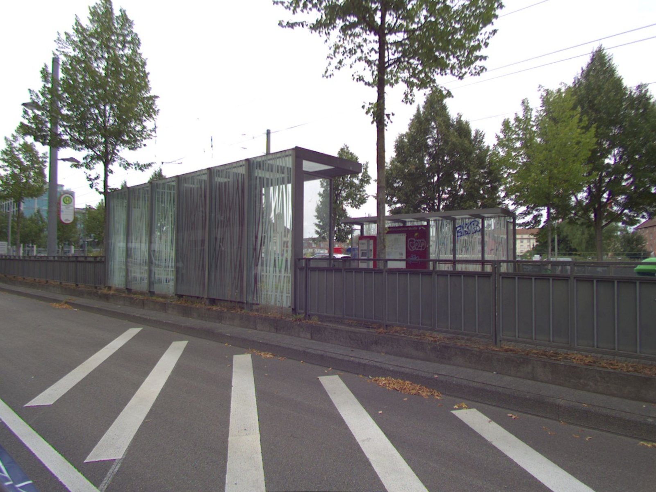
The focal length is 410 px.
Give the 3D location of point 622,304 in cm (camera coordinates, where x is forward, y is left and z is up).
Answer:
(384, -269, -52)

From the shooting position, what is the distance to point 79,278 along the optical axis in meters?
12.3

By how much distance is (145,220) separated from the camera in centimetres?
966

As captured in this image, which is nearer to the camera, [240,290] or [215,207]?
[240,290]

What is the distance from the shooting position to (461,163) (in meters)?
27.3

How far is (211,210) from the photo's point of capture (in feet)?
26.5

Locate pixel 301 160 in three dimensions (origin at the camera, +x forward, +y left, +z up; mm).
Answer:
(6607, 424, 1340)

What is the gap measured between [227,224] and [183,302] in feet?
6.72

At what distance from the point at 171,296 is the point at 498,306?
7.89 metres

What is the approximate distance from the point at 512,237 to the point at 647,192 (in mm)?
12305

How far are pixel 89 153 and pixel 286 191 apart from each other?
894 centimetres

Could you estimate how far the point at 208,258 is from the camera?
8.04m

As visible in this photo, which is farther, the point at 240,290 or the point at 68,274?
the point at 68,274

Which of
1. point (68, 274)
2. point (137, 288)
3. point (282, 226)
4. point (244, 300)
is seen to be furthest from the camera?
point (68, 274)

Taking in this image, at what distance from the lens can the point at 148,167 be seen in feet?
41.3

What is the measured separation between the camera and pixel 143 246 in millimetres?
9794

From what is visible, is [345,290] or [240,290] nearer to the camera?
[345,290]

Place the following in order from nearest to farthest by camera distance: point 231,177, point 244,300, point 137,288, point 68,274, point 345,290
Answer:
point 345,290 < point 244,300 < point 231,177 < point 137,288 < point 68,274

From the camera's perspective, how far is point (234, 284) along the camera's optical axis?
7.69 m

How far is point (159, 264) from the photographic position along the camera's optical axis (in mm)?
9401

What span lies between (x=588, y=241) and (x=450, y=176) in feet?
195

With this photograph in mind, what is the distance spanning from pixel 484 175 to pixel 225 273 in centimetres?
2417

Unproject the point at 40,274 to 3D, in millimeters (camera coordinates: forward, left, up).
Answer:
(14719, 10593, -1005)
